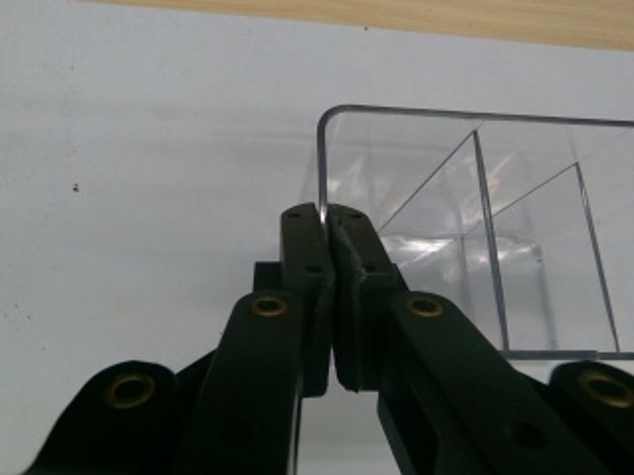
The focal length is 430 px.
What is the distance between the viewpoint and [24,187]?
0.19 m

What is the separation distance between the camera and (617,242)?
23.1 cm

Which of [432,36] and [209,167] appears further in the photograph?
[432,36]

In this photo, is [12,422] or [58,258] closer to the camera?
[12,422]

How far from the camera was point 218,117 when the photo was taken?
217 millimetres

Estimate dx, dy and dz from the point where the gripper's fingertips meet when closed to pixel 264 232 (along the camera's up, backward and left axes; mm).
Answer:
(10, -90, 28)

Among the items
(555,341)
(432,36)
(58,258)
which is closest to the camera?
(58,258)

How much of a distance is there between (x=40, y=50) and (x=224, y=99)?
0.10 metres

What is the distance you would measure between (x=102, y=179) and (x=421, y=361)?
0.18m

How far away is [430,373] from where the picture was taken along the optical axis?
0.06m

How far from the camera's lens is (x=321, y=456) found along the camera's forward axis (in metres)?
0.18

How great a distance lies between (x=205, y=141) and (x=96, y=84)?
6.4cm

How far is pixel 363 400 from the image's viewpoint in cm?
19.0

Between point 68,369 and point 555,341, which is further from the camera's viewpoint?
point 555,341

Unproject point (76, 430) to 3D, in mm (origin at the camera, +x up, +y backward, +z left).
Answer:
(-24, -51, 30)

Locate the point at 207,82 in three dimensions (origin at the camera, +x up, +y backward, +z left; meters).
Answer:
(0.082, -0.222, 0.058)

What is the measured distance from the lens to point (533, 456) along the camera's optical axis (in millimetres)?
50

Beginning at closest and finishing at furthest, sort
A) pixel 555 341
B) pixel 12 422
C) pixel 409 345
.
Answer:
pixel 409 345
pixel 12 422
pixel 555 341

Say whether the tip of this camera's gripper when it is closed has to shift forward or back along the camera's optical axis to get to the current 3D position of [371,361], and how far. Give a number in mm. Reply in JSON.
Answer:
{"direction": "back", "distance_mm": 30}

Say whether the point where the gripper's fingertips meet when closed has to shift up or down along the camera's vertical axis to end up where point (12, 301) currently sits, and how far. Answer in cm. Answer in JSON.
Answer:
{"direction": "down", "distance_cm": 2.0}

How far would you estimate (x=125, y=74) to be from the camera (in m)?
0.22

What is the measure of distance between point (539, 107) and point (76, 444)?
0.27 metres

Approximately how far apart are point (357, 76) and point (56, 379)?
20.7 cm

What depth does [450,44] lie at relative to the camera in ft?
0.82

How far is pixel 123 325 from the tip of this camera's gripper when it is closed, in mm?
115

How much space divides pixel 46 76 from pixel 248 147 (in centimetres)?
10.9

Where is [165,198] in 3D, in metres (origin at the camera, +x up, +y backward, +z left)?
(0.018, -0.201, 0.072)
